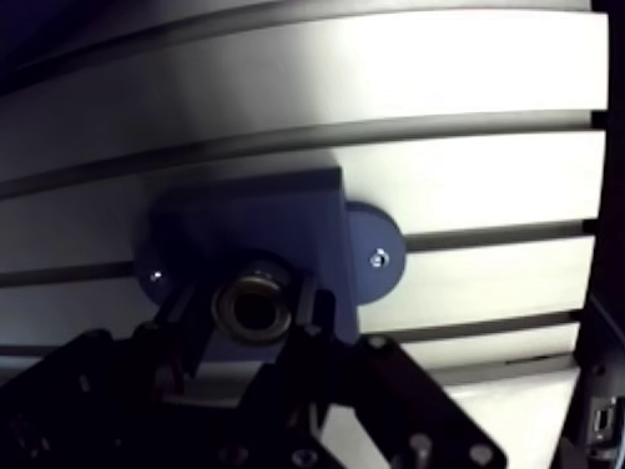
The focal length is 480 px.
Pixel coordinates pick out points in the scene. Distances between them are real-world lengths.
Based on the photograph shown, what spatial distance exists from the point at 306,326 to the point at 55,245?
149 mm

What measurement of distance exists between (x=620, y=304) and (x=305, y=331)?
4.869 ft

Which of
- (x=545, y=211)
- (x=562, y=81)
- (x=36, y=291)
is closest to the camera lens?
(x=562, y=81)

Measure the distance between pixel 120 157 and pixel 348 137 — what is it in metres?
0.099

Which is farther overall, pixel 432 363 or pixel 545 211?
pixel 432 363

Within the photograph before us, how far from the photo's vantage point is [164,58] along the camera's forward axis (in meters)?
0.171

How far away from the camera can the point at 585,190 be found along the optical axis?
182 mm

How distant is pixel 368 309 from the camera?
216mm

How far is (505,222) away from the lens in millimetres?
192

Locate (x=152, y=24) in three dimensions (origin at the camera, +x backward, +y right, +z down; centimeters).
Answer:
(-16.5, -6.2, -8.1)

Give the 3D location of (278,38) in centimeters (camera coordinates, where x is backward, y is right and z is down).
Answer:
(-16.6, -1.3, -7.2)

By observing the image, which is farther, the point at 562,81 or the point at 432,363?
the point at 432,363

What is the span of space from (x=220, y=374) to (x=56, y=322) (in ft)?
0.318

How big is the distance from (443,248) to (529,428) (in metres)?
0.123

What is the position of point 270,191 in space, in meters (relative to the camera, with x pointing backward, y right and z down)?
(-0.172, -0.015, -0.015)

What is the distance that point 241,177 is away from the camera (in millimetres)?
188

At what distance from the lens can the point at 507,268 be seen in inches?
7.94

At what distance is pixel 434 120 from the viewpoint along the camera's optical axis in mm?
180

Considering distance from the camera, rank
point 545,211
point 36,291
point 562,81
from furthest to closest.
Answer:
point 36,291 → point 545,211 → point 562,81

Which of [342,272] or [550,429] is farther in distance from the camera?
[550,429]

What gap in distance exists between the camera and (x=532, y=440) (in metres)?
0.235

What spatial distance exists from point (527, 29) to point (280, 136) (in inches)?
4.16

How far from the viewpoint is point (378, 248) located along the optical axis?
0.619 feet
